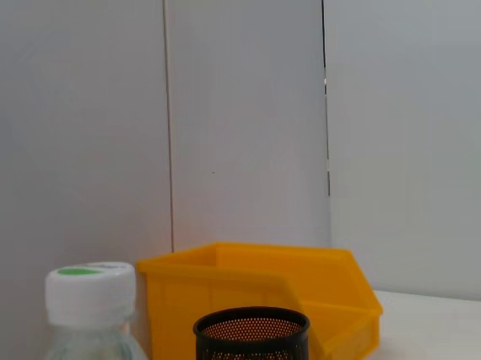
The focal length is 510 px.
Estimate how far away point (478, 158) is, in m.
0.79
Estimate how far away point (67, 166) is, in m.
0.47
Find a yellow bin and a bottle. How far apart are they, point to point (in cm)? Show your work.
Yellow bin: pixel (317, 282), depth ≈ 56.6 cm
Bottle: pixel (90, 296), depth ≈ 18.3 cm
Gap in the image plane ≈ 14.8 cm
Depth gap = 56.6 − 18.3 = 38.3 cm
Distance = √(gap in the image plane² + depth gap²) = √(14.8² + 38.3²) = 41.1 cm
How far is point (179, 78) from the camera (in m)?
0.60
